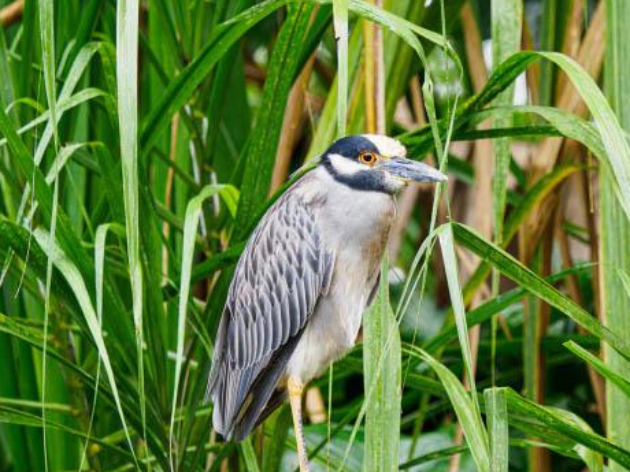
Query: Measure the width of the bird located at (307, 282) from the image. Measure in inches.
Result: 5 inches
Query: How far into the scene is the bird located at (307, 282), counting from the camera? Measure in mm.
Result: 1560 millimetres
